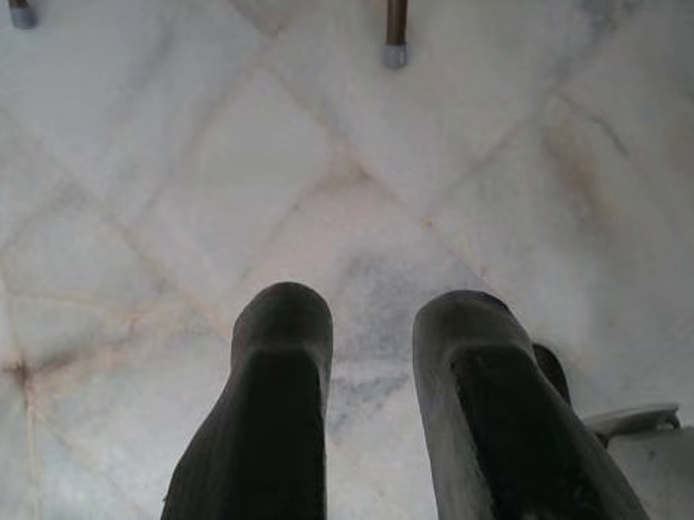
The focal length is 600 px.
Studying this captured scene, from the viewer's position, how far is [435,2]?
2.148ft

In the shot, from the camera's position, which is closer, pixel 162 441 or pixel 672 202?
pixel 672 202

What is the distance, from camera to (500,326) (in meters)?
0.084

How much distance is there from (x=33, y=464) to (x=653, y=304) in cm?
71.4

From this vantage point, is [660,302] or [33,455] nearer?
[660,302]

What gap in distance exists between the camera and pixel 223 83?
0.677 metres

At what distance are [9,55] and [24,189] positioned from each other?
0.164 meters

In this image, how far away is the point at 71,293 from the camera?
68.8cm

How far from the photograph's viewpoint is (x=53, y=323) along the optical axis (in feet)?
2.261

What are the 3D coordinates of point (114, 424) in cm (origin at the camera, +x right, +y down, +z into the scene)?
(-26.9, 19.0, 67.2)

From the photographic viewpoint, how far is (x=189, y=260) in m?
0.671

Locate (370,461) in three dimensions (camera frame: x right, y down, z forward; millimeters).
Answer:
(25, 218, 638)

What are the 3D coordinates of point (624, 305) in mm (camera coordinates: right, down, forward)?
(282, 47, 615)

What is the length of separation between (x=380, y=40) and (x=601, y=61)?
0.230 meters

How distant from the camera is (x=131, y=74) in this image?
69.2cm

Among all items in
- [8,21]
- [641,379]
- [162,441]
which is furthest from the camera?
[8,21]

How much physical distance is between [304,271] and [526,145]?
0.885 ft

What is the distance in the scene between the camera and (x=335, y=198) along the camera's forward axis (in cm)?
65.5

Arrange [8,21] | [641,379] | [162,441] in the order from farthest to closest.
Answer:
[8,21] > [162,441] > [641,379]

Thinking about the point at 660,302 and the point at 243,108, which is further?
the point at 243,108

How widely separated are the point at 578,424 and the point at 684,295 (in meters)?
0.627

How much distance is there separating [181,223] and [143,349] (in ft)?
0.496

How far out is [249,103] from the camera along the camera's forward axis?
67.2 cm
